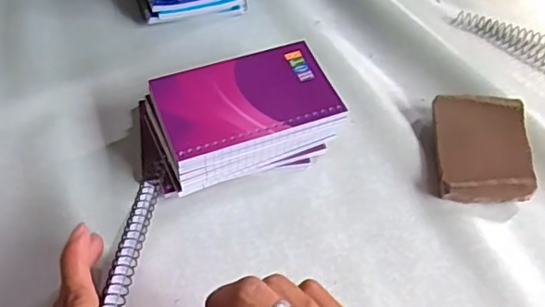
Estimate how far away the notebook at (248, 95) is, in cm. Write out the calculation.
Opposite edges: (161, 123), (324, 73)
Actual size: about 12.7 cm
Size in pixels = sqrt((324 - 161)^2 + (123 - 73)^2) = 170 px
Focal length: about 560 px
Depth = focal length * actual size / size in pixels = 560 * 12.7 / 170 = 41.8 cm
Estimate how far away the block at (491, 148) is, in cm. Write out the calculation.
Opposite edges: (484, 95), (484, 202)
Actual size: about 8.1 cm
Size in pixels = 202 - 95 = 107 px
Depth = focal length * actual size / size in pixels = 560 * 8.1 / 107 = 42.4 cm
